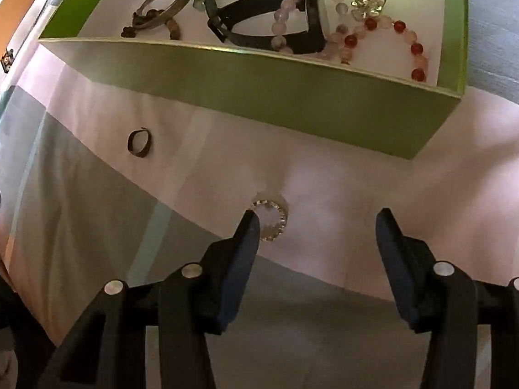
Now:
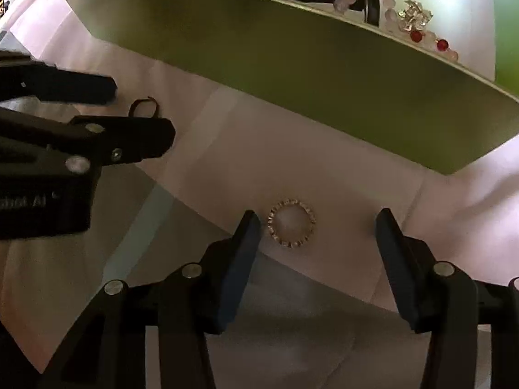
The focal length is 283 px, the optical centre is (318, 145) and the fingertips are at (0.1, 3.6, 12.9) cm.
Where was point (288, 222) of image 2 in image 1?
[264, 220]
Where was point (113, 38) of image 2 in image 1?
[106, 81]
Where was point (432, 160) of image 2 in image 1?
[392, 147]
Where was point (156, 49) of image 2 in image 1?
[141, 85]
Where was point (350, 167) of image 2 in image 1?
[314, 164]
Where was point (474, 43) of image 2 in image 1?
[429, 20]
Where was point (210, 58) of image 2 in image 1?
[185, 89]
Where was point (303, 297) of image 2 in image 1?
[288, 286]
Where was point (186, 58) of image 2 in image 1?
[163, 92]
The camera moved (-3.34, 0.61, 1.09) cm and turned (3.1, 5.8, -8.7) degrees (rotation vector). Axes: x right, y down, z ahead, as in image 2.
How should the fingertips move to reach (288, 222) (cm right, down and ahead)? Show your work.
In image 1: (264, 220)
Lens distortion: small
Corrected for the turn = (264, 220) rotated by (-3.1, -5.8, 8.7) degrees = (220, 227)
Disparity in x = 220 − 288 = -68 px
Pixels from centre = 220 − 318 = -98 px
Depth = (focal length × move right − pixels from centre × move ahead) ÷ disparity = (283 × (-3.34) − (-98) × 1.09) ÷ (-68) = (-945.22 − (-106.82)) ÷ (-68) = -838.4 ÷ (-68) = 12.3 cm
Right of the camera = (x − centre x) × depth ÷ focal length = (288 − 318) × 12.3 ÷ 283 = -1.3 cm
Down from the camera = (y − centre y) × depth ÷ focal length = (222 − 145) × 12.3 ÷ 283 = 3.3 cm
From the fingertips = (right, down, depth) − fingertips = (-1.3, 3.3, 12.3) − (0.1, 3.6, 12.9) = (-1.4, -0.3, -0.6) cm
Between the fingers? yes
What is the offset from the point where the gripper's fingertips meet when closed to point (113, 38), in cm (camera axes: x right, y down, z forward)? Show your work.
In image 1: (106, 81)
Lens distortion: too large to triangulate
Depth ≈ 14.6 cm
Right of the camera ≈ -14.2 cm
Down from the camera ≈ -7.4 cm
From the fingertips = (right, down, depth) − fingertips = (-14.2, -7.4, 14.6) − (0.1, 3.6, 12.9) = (-14.3, -11.0, 1.7) cm
Between the fingers? no
